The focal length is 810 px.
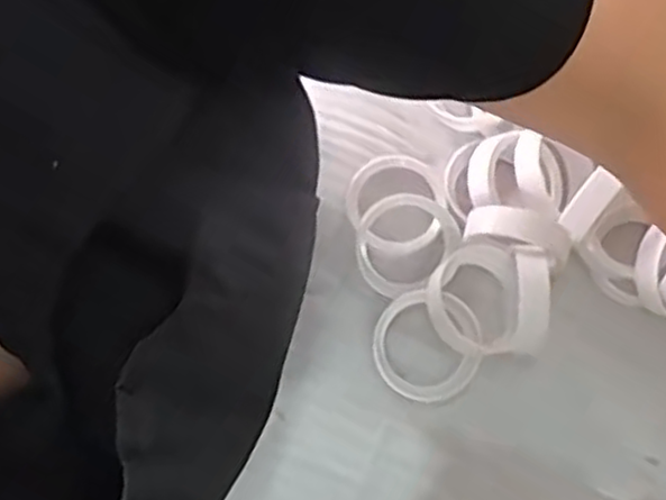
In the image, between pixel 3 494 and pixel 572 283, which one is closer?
pixel 3 494

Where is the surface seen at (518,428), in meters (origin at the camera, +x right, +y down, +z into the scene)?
(0.092, 0.089, 0.398)

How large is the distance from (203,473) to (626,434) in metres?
0.215

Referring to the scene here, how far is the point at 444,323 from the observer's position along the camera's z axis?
393mm

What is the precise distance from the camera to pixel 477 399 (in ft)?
1.322

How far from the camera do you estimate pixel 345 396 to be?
407 millimetres

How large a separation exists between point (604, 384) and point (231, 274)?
0.219m

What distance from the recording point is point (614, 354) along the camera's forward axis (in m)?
0.403

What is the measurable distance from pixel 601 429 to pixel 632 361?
0.039 m

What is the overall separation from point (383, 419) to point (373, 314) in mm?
53

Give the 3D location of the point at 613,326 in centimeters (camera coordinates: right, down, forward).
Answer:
(14.5, 3.9, 40.7)

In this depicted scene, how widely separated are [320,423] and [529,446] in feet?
0.339

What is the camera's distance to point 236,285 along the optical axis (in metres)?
0.279

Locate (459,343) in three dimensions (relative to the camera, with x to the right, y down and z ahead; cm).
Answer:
(6.2, 4.5, 38.8)

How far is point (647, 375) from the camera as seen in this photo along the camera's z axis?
0.398m

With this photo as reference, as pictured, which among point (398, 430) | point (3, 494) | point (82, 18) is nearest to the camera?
point (82, 18)

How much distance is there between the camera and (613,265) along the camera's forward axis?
39.1 cm

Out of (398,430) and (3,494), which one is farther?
(398,430)

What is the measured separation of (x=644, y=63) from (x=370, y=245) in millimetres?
188

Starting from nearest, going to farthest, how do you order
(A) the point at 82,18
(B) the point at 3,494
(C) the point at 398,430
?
(A) the point at 82,18
(B) the point at 3,494
(C) the point at 398,430

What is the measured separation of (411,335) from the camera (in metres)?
0.418

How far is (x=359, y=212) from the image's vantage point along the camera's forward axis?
41.8 cm
